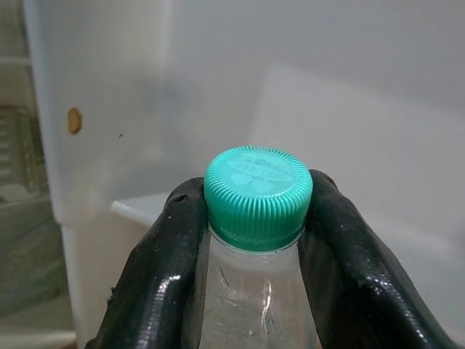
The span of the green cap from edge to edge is 2.8 cm.
